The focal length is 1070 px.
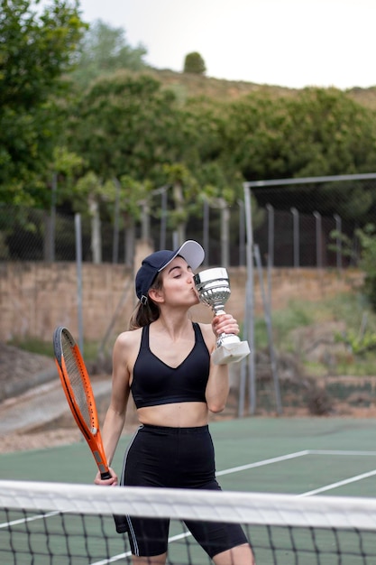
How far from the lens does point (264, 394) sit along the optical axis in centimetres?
1756

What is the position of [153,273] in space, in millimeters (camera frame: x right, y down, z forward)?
(-131, -36, 4086)

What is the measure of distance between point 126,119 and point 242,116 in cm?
768

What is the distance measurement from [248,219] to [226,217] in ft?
19.1

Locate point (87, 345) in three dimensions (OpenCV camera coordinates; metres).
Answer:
(-1.71, 1.06, 18.00)

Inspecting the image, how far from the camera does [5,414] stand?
15.6 meters

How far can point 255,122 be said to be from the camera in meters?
46.4

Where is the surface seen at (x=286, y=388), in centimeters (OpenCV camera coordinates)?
(164, 176, 1775)

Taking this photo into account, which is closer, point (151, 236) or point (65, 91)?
point (65, 91)

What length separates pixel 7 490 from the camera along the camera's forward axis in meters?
3.61

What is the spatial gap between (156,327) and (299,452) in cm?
873

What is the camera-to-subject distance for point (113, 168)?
40219 millimetres

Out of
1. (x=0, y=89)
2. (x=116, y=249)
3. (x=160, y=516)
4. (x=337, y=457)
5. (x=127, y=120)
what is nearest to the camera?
(x=160, y=516)

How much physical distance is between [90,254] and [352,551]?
43.3 feet

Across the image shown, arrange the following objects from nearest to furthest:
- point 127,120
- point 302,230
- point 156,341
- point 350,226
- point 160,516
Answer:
point 160,516, point 156,341, point 302,230, point 350,226, point 127,120

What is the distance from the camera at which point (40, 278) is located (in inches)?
715

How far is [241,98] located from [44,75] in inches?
1391

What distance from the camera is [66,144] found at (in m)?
36.9

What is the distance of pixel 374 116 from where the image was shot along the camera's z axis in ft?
155

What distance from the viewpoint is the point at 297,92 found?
49500 mm

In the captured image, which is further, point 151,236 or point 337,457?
point 151,236

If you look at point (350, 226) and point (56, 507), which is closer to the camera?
point (56, 507)

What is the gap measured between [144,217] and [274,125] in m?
26.4
